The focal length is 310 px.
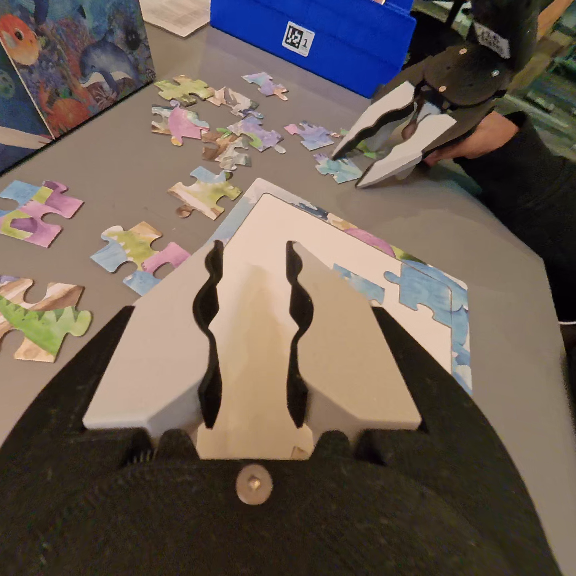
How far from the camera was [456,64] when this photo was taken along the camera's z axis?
0.304m

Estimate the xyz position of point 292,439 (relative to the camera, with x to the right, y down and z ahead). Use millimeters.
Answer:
(2, 82, 172)

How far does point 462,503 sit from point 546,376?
277 mm

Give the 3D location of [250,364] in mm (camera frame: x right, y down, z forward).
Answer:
(-23, 46, 185)

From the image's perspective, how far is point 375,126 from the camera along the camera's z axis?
0.325 m

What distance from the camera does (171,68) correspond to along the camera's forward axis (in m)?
0.336

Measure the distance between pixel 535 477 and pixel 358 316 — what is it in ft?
0.693

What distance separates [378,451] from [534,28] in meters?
0.367

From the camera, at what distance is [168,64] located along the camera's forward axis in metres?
0.339

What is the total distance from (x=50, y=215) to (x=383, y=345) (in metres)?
0.222

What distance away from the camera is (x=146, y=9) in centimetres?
39.3

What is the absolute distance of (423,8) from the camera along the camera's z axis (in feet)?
7.119

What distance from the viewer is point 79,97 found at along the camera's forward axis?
0.761ft

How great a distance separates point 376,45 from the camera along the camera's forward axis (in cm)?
41.0

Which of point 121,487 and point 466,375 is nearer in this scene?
point 121,487

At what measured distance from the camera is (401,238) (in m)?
0.305

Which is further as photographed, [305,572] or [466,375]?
[466,375]

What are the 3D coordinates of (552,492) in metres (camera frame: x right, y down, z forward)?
(0.162, 0.127, 0.213)

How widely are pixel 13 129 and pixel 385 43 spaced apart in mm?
439

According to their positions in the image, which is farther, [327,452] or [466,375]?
[466,375]

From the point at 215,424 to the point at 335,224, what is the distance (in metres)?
0.194
